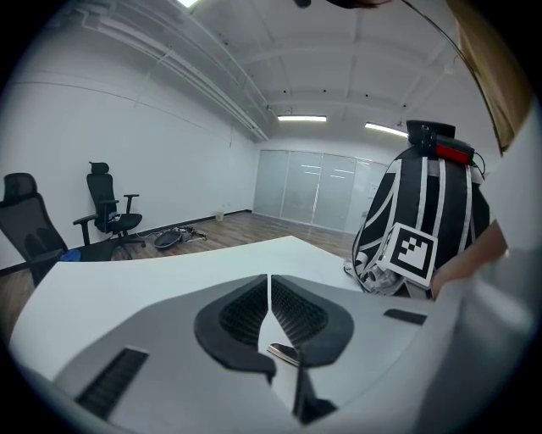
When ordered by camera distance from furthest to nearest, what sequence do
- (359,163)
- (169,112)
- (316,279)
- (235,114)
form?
(359,163), (235,114), (169,112), (316,279)

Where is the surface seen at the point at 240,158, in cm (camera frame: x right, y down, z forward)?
(-86.2, -170.4, 362.6)

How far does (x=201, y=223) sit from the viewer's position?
2.702 metres

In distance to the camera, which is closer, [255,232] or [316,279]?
[316,279]

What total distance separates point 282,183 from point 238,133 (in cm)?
204.3

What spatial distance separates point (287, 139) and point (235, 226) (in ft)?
10.600

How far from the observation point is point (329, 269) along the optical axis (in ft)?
1.244

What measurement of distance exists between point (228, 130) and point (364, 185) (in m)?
4.132

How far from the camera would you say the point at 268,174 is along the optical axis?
13.856ft

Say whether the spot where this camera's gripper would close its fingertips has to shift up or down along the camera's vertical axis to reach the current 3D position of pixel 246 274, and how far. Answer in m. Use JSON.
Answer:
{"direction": "down", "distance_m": 0.101}

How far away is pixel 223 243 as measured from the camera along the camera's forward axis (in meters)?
2.010

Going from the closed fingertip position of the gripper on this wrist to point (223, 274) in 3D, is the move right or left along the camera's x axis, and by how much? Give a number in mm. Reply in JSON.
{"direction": "left", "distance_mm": 121}

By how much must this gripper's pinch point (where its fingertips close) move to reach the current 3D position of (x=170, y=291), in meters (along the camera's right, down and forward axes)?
(-0.205, 0.100, 0.084)

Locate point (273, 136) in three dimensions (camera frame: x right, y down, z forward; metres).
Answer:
(0.126, -2.654, 3.972)

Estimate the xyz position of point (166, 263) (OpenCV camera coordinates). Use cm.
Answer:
(-26.4, 12.6, 26.3)

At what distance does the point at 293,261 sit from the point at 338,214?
3.817 m

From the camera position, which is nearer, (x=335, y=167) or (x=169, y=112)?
(x=169, y=112)

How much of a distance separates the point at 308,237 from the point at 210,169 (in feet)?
9.184

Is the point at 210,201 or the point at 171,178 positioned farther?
the point at 210,201

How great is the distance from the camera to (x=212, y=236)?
216.3cm

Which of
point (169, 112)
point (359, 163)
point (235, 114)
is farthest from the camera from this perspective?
point (359, 163)

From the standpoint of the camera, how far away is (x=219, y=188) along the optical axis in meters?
3.107

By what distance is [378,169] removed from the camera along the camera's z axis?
300.8cm

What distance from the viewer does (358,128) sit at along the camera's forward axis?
9.916 feet

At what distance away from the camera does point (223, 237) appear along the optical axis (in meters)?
2.218

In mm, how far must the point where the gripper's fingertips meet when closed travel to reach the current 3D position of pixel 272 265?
271

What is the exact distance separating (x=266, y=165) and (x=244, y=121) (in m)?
1.641
